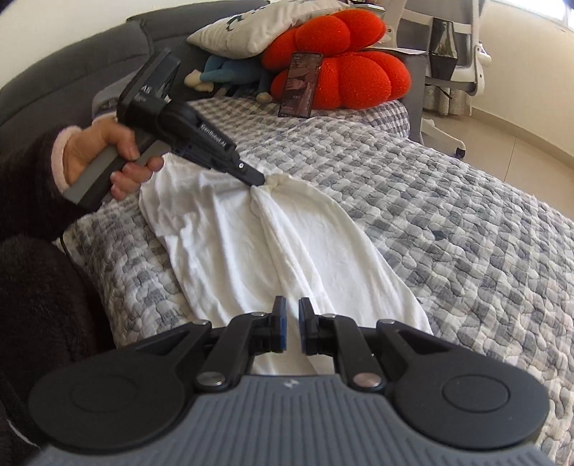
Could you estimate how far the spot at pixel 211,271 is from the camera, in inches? 9.0 in.
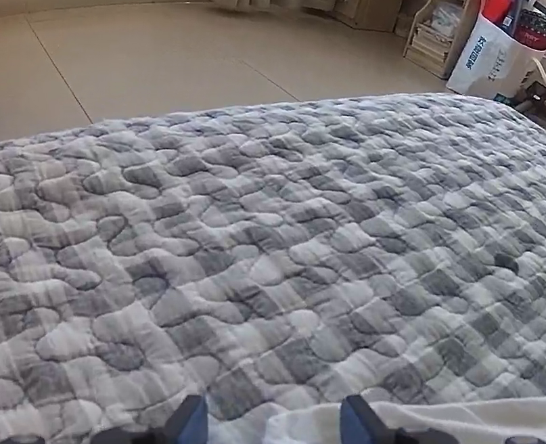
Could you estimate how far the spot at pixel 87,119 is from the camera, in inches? 45.9 in.
